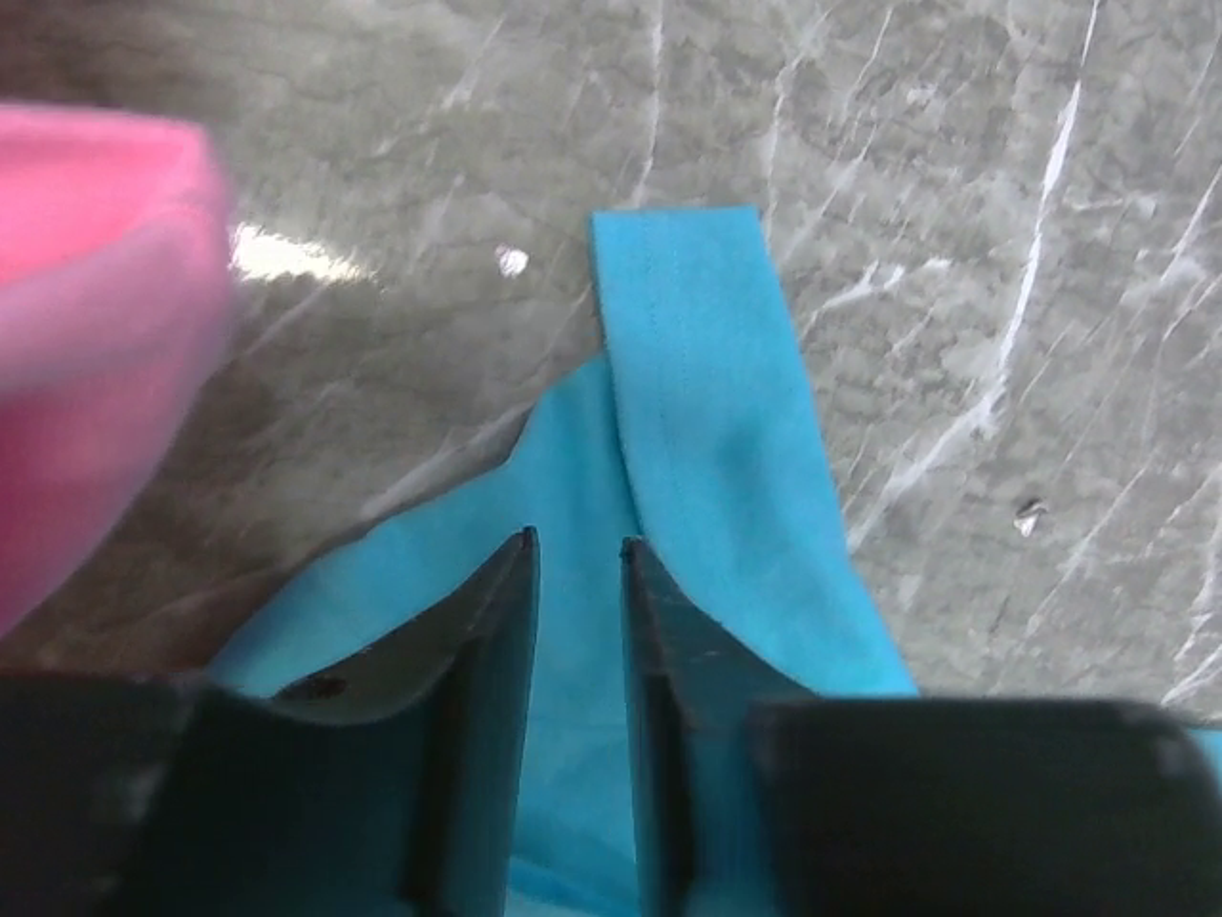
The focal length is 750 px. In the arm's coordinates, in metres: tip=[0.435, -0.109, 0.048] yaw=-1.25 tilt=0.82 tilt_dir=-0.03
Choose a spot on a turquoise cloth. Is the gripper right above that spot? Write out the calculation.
Turquoise cloth: at (680, 440)
Where the gripper would land: (539, 522)
Offset right in the image ≈ 0.036 m
Offset up in the image ≈ 0.019 m
Image right, in the arm's axes = (cos(yaw), sin(yaw)) = (cos(-1.25), sin(-1.25)) = (0.315, -0.949)
Image up, in the arm's axes = (-sin(yaw), cos(yaw)) = (0.949, 0.315)
Move = offset right · image right + offset up · image up = 0.036 · (0.315, -0.949) + 0.019 · (0.949, 0.315) = (0.029, -0.028) m
Goal = tip + move = (0.435, -0.109) + (0.029, -0.028) = (0.464, -0.137) m
Length of the move = √(0.029² + (-0.028)²) = 0.040 m
Lined up (within 0.02 m)? 0.040 ≥ 0.02, so no
